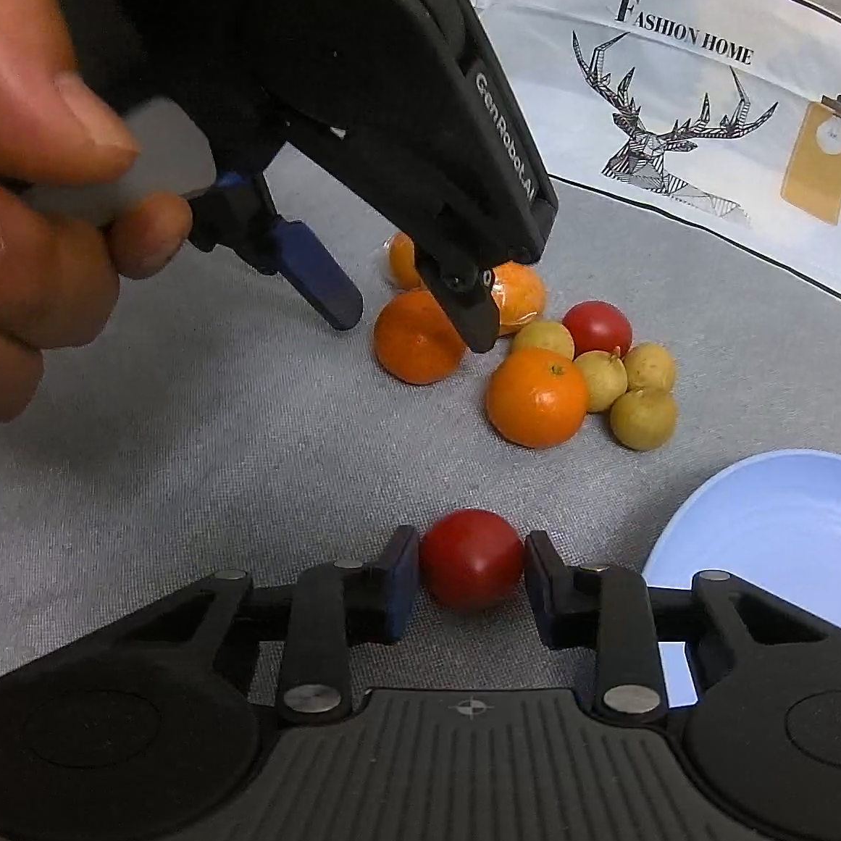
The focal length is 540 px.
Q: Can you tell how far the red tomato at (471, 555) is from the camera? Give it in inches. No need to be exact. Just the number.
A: 6
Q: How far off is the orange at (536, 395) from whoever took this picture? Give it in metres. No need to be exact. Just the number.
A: 0.20
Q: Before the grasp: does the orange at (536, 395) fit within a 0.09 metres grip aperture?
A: yep
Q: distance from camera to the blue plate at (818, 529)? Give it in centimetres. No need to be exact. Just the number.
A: 19
